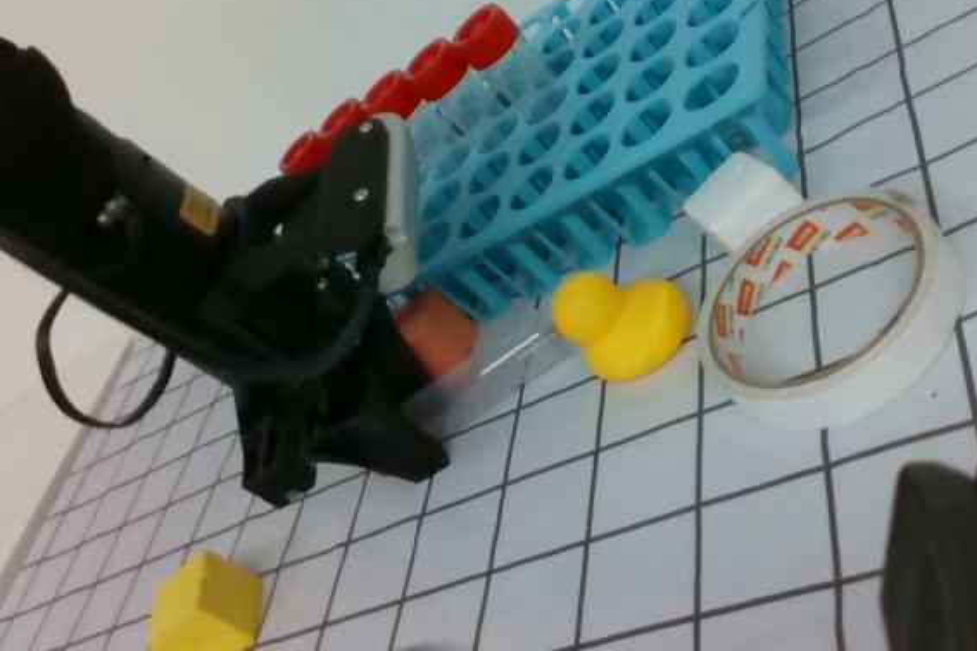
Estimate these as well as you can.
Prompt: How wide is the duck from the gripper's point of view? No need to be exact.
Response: 47 millimetres

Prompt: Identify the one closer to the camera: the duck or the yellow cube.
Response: the duck

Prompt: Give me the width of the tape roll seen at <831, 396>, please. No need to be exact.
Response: 80 millimetres

